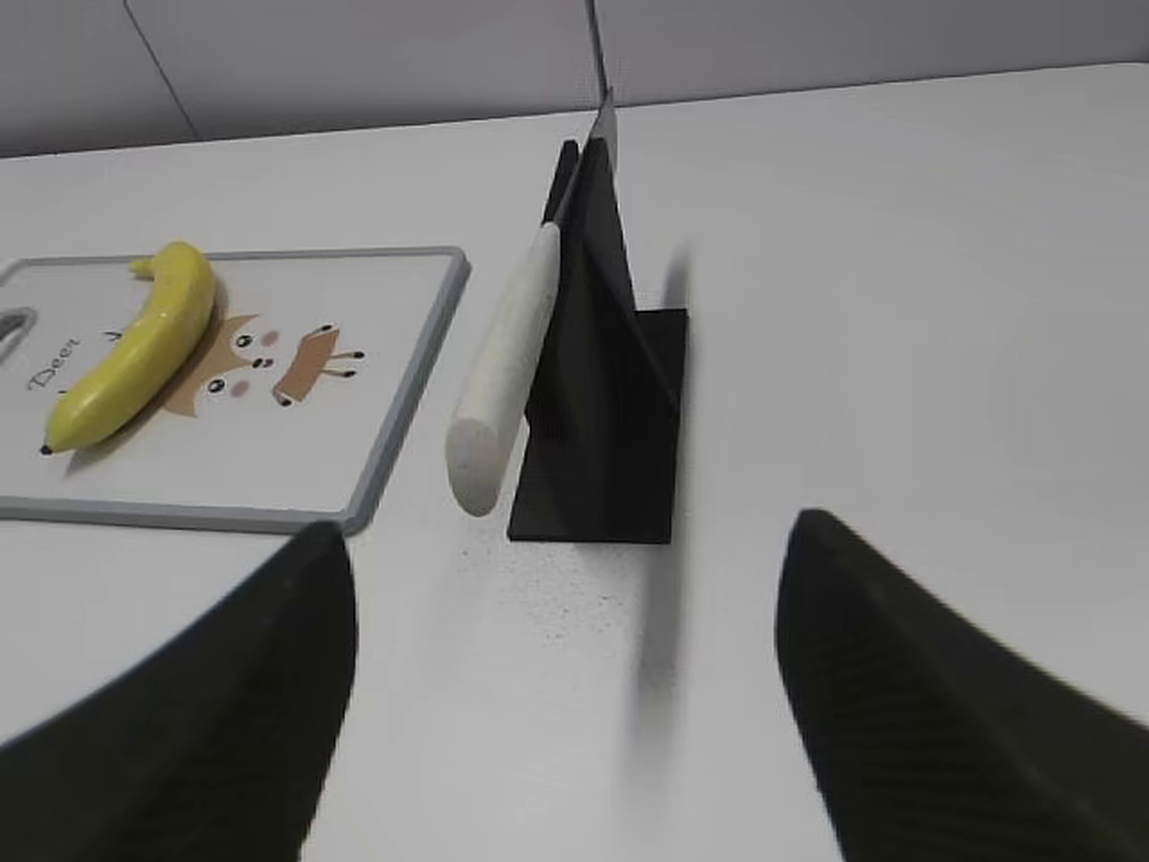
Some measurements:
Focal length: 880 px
The board sits 19.5 inches from the camera.
A string stretched from the black stand seen at (600, 466) to the handle seen at (489, 413) would measure 5.4 inches.
Between the handle seen at (489, 413) and the black stand seen at (600, 466), the object deeper in the scene is the black stand.
